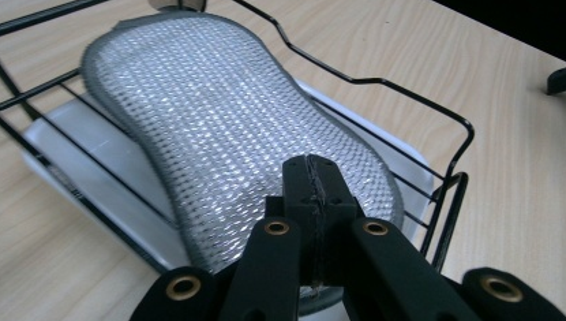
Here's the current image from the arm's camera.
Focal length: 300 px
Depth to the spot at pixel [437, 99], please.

About 25.9 cm.

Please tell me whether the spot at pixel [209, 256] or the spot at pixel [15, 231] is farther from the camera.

The spot at pixel [15, 231], it's more distant.

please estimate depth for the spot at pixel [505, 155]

I'd estimate 23.3 cm.

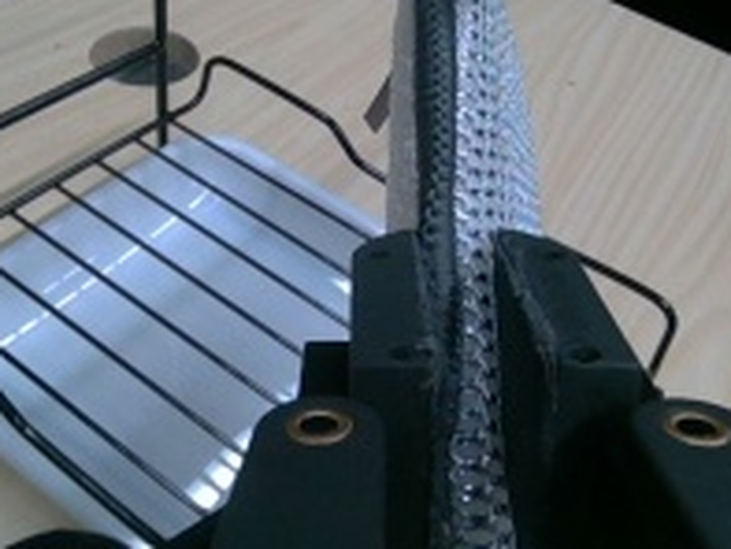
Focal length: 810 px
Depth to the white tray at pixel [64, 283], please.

About 26.9 cm.

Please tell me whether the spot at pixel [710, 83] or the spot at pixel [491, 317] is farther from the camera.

The spot at pixel [710, 83], it's more distant.

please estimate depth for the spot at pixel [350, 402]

I'd estimate 7.5 cm.

